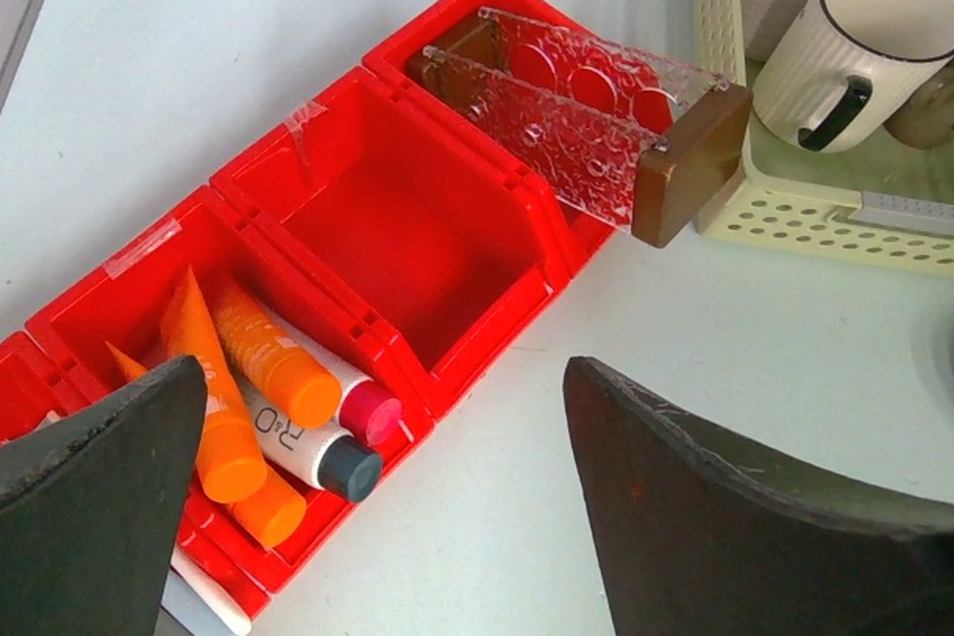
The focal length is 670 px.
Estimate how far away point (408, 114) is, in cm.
39.6
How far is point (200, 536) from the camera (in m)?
0.300
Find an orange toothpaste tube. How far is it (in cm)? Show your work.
Location: (294, 382)
Edge pixels: (250, 377), (289, 336)
Size in pixels = sqrt((289 - 250)^2 + (377 - 336)^2) = 57 px
Physical size ≈ 2.7 cm
Depth = focal length * physical size / size in pixels = 670 * 2.7 / 57 = 31.7 cm
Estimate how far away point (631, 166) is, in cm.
35.3
